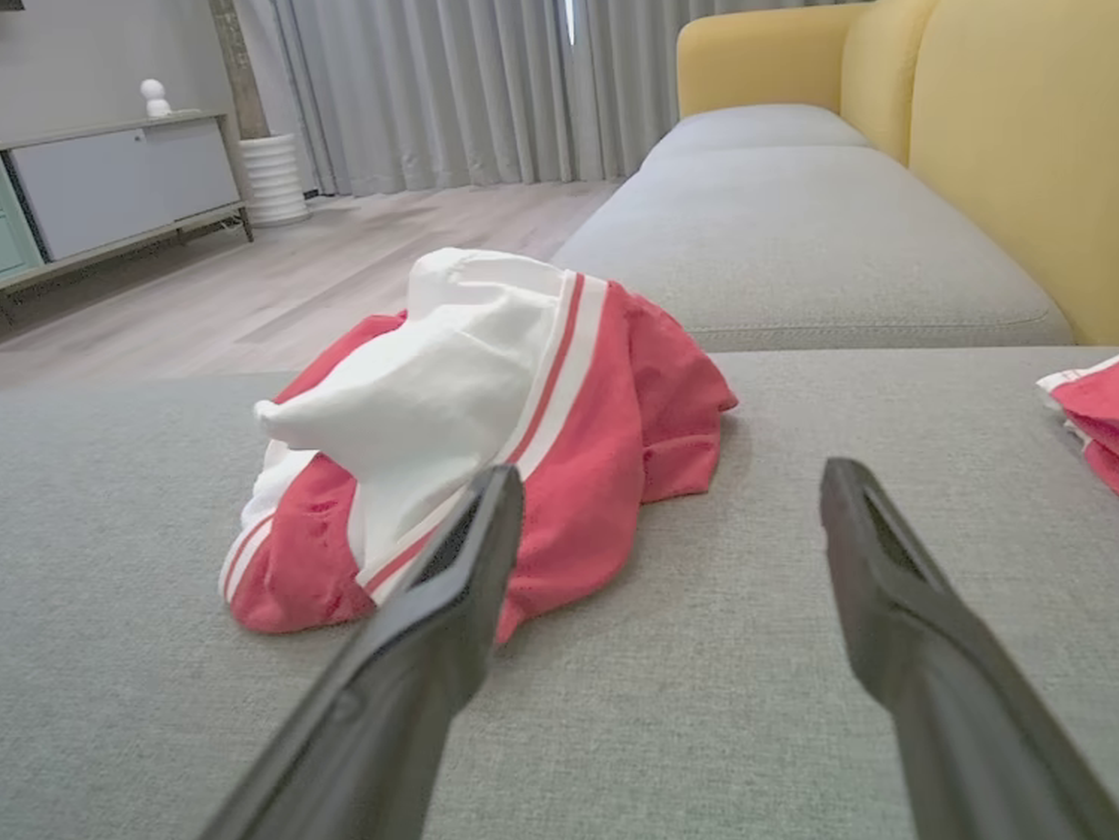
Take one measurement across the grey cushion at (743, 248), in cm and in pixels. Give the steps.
True size ≈ 48.5 cm
Opposite edges: (560, 252), (994, 244)
Size in pixels = sqrt((994 - 560)^2 + (252 - 244)^2) = 434 px
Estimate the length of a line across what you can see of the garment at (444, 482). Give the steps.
True size ≈ 18.5 cm
Opposite edges: (278, 632), (646, 301)
Size in pixels = sqrt((646 - 278)^2 + (632 - 301)^2) = 495 px
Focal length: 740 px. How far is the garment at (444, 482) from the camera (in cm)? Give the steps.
Depth = focal length * true size / size in pixels = 740 * 18.5 / 495 = 27.7 cm
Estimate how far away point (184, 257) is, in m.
2.752
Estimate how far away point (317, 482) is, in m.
0.279
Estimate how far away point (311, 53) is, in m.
3.615
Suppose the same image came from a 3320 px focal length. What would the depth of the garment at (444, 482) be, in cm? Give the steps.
Depth = focal length * true size / size in pixels = 3320 * 18.5 / 495 = 124.1 cm
